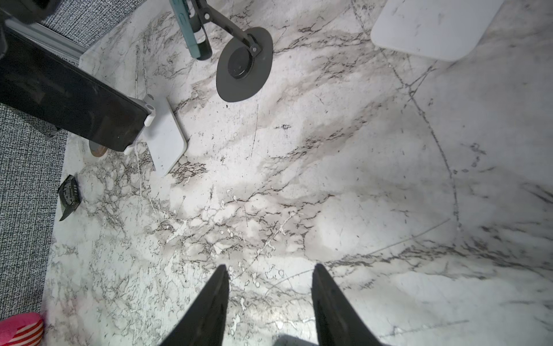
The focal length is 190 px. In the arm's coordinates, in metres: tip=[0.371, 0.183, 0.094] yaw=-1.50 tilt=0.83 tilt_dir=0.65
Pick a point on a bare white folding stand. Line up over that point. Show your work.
Bare white folding stand: at (436, 29)
Going straight down, the gripper lands at: (315, 247)
Gap right in the image ≈ 0.096 m
Gap up in the image ≈ 0.142 m
Image right, in the arm's axes = (cos(yaw), sin(yaw)) = (cos(-1.50), sin(-1.50)) = (0.071, -0.997)
Image up, in the arm's axes = (-sin(yaw), cos(yaw)) = (0.997, 0.071)
Move = gap right × image right + gap up × image up = 0.096 × (0.071, -0.997) + 0.142 × (0.997, 0.071) = (0.148, -0.086) m
Target = tip + move = (0.371, 0.183) + (0.148, -0.086) = (0.519, 0.097) m
Length of the move = √(0.148² + (-0.086)²) = 0.171 m
Lined up before moving (within 0.02 m)? 0.171 ≥ 0.02, so no
